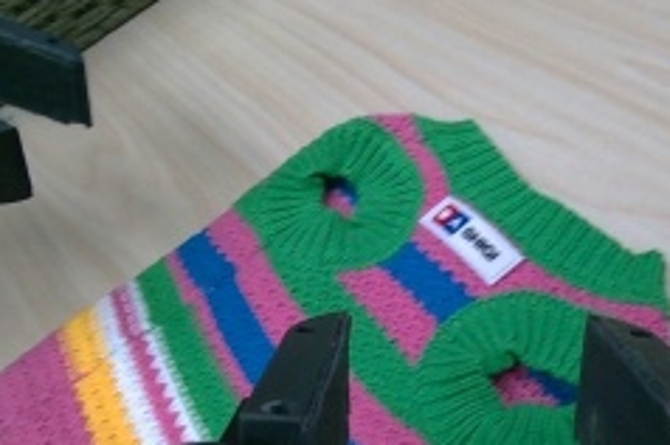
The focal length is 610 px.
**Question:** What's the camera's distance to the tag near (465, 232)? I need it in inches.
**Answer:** Close to 7.8 in.

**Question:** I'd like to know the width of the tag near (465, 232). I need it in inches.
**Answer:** About 0.6 in across.

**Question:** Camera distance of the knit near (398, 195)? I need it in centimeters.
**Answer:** 21.9 cm from the camera.

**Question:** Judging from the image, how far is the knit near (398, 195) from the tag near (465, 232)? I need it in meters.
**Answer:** About 0.034 m apart.

